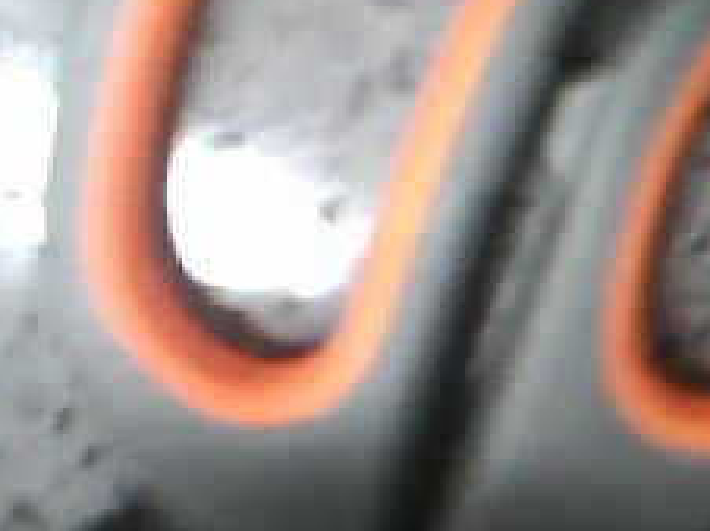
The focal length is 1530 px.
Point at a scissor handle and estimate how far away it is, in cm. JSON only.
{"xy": [281, 454], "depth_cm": 11.2}
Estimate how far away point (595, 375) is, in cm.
11.1
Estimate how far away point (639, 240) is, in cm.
11.0
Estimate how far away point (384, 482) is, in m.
0.112
